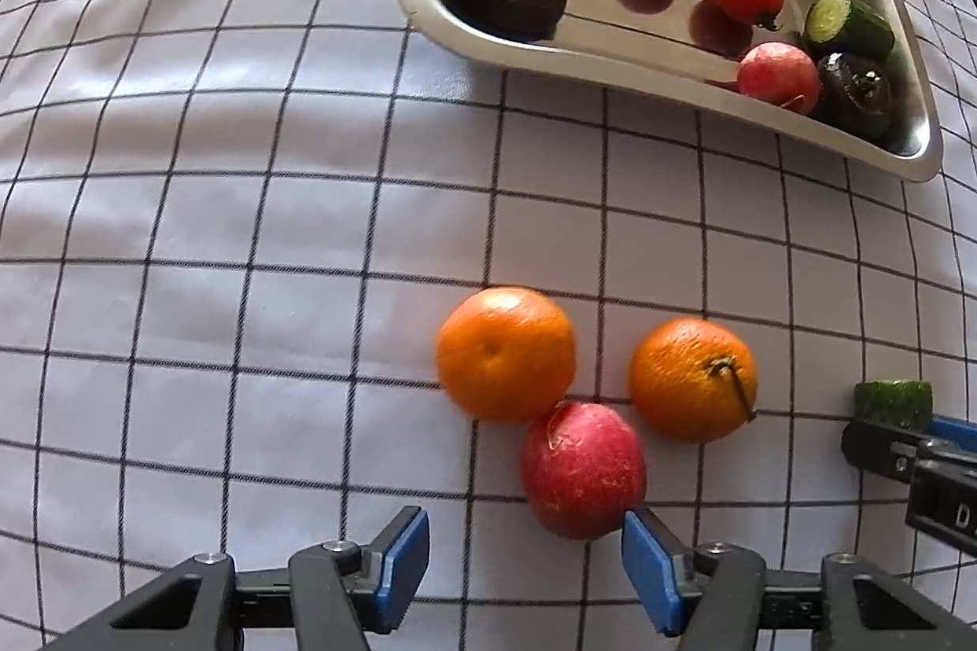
Is the stemmed orange seen at (692, 378) narrow enough for fingers limited to a 70 mm opening? -> Yes
From the red fruit seen at (583, 468) to the stemmed orange seen at (692, 378): what is the 3D move in camera-relative left/right, up/down and forward/back? Roughly is fine. -> Right 36 mm, up 25 mm and forward 15 mm
